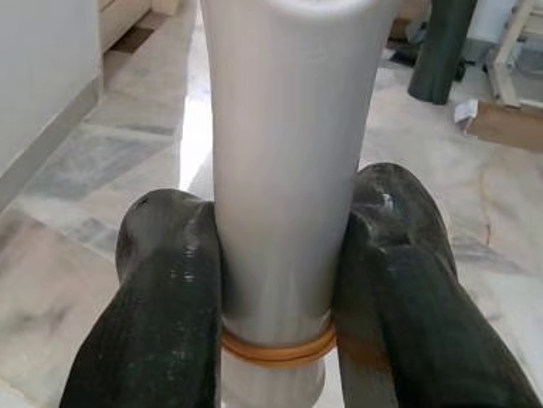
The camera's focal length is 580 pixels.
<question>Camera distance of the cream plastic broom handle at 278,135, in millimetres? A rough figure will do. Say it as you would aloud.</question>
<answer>Seventy-two millimetres</answer>
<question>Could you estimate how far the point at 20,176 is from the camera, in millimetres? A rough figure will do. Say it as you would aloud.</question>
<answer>One thousand one hundred eighty-five millimetres</answer>
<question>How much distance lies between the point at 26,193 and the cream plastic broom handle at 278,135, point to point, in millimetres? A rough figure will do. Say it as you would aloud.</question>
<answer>One thousand two hundred forty-two millimetres</answer>
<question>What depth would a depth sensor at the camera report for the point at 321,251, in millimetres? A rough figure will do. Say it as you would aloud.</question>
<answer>Eighty-five millimetres</answer>
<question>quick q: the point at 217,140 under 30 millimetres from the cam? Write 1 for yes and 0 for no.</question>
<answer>0</answer>
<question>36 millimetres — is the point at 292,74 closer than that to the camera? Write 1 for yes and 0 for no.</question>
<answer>0</answer>
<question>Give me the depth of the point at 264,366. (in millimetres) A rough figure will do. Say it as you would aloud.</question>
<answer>Ninety-seven millimetres</answer>
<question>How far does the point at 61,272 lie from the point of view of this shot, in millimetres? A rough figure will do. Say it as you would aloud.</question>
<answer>One thousand forty-six millimetres</answer>
